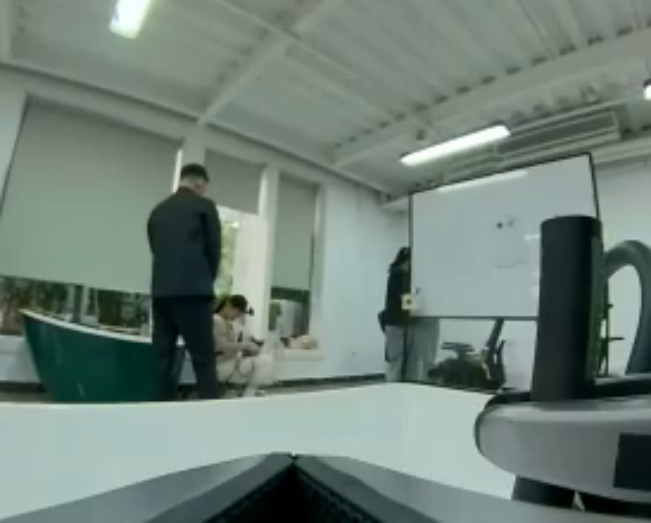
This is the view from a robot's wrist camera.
Prompt: Please estimate how far pixel (569, 210) lies from the person seen at (186, 284). [metres] Round it. Digits only.
Response: 2.2

Prompt: Could you estimate how far the person seen at (186, 284) is from the camera (metres)? Round it. Digits only.
Response: 2.0

Prompt: Do you think pixel (569, 210) or pixel (445, 376) is closer to the camera?
Response: pixel (569, 210)

Prompt: Is pixel (533, 3) nearer than 4 metres to the camera or not? Write 1 for yes and 0 for no.
Response: 1

